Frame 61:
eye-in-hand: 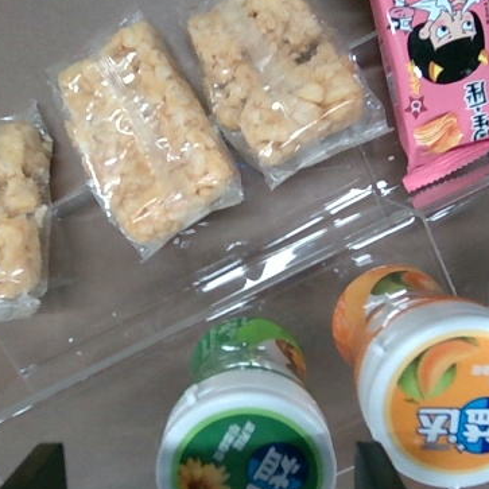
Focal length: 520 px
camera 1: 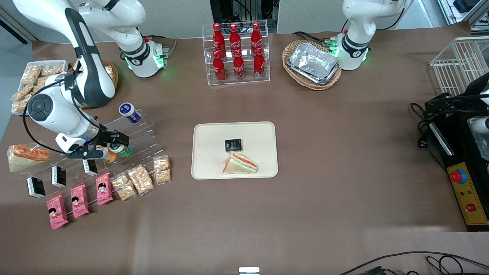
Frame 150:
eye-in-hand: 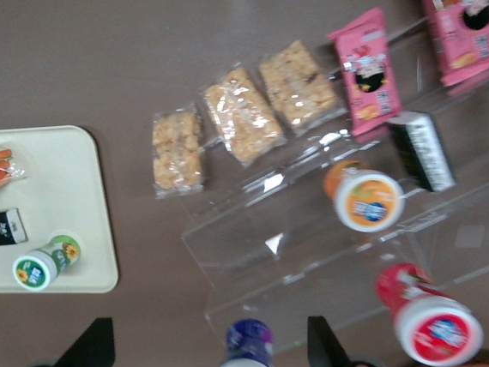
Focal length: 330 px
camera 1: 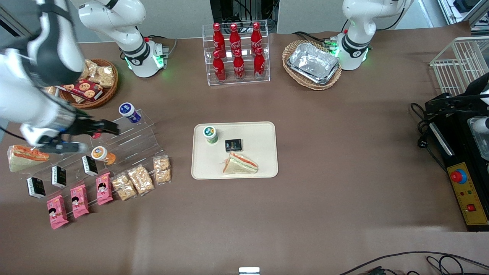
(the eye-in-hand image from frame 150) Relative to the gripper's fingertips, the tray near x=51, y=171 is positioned 27 cm to the left, 6 cm up and 35 cm forward.
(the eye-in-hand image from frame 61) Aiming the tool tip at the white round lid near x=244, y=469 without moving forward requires 1 cm to the right and 0 cm down.
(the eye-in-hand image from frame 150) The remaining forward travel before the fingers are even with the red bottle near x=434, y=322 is 9 cm.
